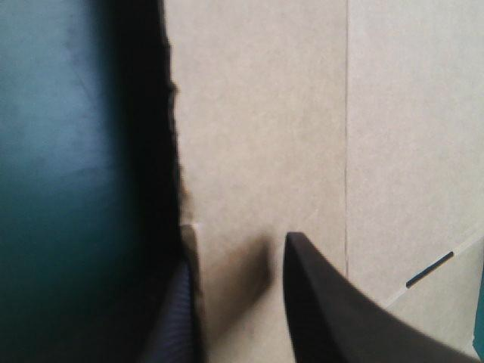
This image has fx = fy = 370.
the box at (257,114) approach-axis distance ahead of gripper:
0.8in
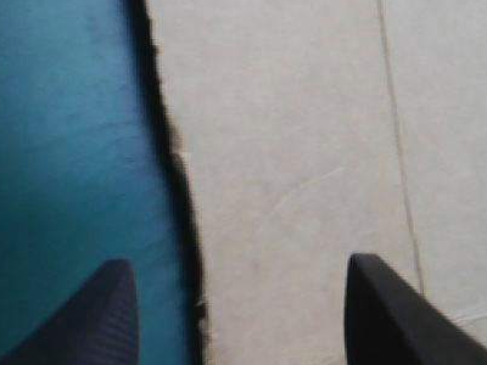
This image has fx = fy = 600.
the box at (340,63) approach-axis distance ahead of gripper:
5.3in
